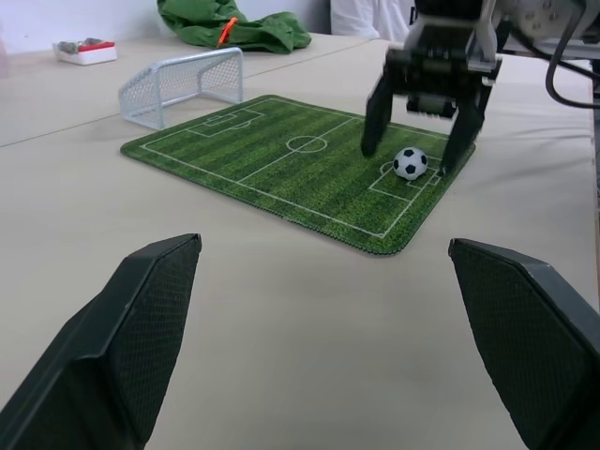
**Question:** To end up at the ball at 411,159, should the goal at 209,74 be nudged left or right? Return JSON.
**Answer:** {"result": "right"}

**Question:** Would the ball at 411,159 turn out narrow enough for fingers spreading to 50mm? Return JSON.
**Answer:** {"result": true}

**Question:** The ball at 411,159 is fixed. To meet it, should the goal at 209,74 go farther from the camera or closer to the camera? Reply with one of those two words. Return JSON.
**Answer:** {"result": "closer"}

